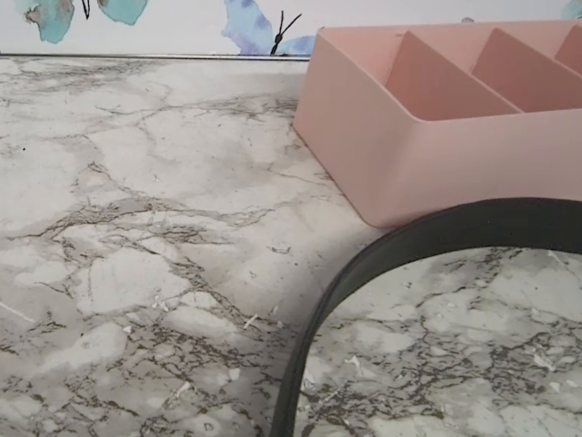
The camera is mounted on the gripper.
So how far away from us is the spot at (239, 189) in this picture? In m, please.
0.325 metres
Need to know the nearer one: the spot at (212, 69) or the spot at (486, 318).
The spot at (486, 318)
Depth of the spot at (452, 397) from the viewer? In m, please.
0.255 metres
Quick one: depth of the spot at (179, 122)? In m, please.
0.366 metres
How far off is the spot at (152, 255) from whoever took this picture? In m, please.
0.265 metres
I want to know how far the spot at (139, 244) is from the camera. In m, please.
0.269 metres
